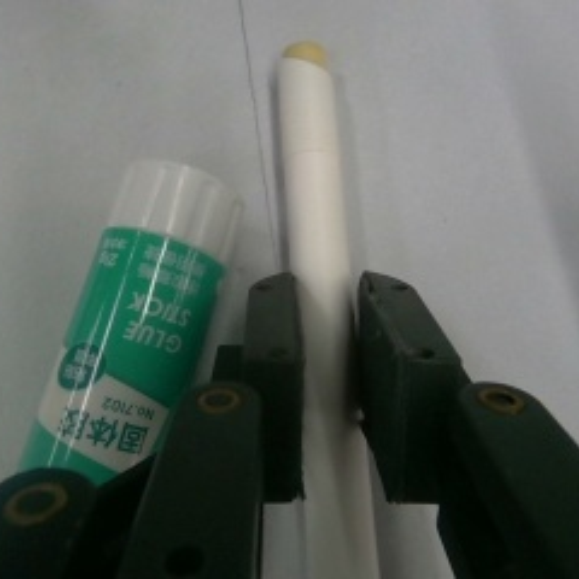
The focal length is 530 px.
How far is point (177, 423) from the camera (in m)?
0.064
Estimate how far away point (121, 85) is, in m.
0.127
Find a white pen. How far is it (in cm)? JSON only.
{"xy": [341, 548], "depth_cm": 8.1}
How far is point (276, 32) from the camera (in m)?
0.131
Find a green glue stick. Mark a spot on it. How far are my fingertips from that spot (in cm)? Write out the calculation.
Where the fingertips would meet: at (322, 319), depth ≈ 11.2 cm
Green glue stick: at (121, 379), depth ≈ 8.5 cm
Forward = object depth − fingertip depth = 8.5 − 11.2 = -2.7 cm
Right of the fingertips ≈ -3.5 cm
Down from the fingertips ≈ 0.8 cm
Total distance = √(forward² + right² + down²) = √((-2.7)² + (-3.5)² + 0.8²) = 4.5 cm
